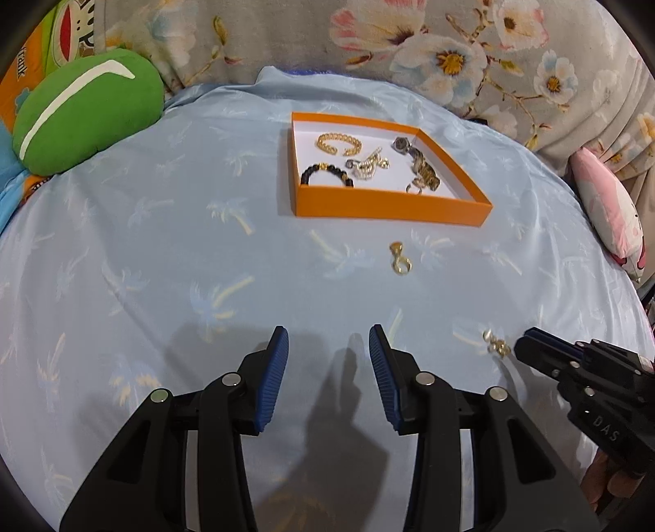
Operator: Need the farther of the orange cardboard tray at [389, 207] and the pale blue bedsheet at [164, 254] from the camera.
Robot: orange cardboard tray
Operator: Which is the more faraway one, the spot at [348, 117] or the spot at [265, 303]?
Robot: spot at [348, 117]
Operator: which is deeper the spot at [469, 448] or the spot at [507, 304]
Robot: spot at [507, 304]
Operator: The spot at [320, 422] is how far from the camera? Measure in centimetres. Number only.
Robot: 10.9
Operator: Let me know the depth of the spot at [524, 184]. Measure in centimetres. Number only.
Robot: 34.1
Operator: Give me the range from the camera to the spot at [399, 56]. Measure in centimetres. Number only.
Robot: 36.7
